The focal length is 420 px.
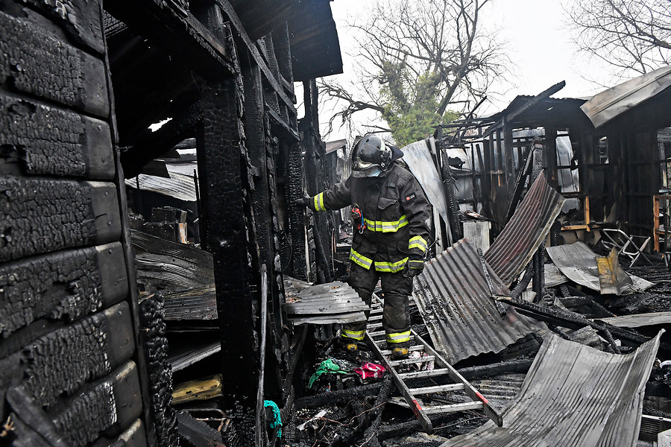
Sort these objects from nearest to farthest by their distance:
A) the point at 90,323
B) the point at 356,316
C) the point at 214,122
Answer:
the point at 90,323, the point at 214,122, the point at 356,316

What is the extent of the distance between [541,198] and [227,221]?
4.36m

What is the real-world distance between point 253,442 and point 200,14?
2655 millimetres

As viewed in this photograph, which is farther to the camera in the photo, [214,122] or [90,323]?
[214,122]

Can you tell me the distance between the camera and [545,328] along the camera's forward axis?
4641 millimetres

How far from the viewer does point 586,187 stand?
1047 cm

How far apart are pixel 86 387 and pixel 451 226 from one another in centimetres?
945

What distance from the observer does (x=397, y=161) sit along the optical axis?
17.7 ft

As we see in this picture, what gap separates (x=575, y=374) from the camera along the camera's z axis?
346 centimetres

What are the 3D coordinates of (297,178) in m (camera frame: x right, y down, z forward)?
(-0.52, -0.61, 5.71)

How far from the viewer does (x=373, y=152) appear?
183 inches

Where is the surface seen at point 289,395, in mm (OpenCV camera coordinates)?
(-379, 1421, 3496)

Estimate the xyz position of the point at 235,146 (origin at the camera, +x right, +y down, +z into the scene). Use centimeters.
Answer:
(-64, -49, 271)

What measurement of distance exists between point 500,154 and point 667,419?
928 centimetres

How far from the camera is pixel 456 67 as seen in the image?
80.2 feet

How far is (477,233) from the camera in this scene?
1010cm

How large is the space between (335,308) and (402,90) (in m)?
23.0

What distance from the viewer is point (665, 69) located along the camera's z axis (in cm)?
783

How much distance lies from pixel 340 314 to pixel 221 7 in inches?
92.8

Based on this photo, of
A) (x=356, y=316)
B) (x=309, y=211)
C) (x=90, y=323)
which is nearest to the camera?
(x=90, y=323)

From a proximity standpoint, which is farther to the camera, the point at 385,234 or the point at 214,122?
the point at 385,234

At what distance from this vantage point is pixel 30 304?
1010 mm
